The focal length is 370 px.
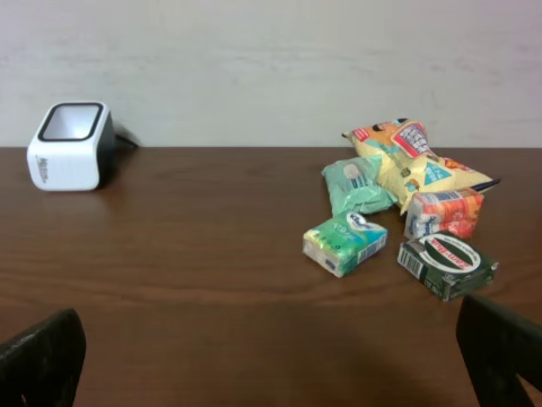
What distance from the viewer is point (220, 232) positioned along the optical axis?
1.345 ft

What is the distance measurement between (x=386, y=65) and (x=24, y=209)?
538mm

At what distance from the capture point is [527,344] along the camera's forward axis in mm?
71

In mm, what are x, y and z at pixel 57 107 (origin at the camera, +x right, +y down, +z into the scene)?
(-302, -135, 506)

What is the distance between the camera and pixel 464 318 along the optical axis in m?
0.089

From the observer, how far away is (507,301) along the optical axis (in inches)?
13.03

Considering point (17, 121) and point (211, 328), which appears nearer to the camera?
point (211, 328)

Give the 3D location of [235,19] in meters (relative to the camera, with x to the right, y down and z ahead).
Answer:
(-0.051, -0.260, 0.515)

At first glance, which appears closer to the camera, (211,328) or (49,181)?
(211,328)

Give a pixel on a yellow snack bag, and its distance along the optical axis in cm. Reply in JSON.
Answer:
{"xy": [412, 159], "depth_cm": 45.9}

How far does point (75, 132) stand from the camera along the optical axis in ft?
1.557

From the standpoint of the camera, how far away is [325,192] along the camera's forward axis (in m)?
0.490

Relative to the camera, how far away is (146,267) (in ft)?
1.172

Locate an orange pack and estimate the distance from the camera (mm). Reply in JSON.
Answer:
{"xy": [443, 213], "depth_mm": 374}

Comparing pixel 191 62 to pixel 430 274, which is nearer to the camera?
pixel 430 274

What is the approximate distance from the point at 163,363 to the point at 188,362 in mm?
18

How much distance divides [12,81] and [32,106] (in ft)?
0.140

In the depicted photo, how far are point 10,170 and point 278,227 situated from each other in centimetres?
41.5

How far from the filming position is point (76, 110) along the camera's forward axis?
50.5 centimetres

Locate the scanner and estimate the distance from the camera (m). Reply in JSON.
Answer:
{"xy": [69, 145], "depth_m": 0.458}

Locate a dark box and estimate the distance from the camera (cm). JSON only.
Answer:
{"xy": [446, 266], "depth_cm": 33.2}
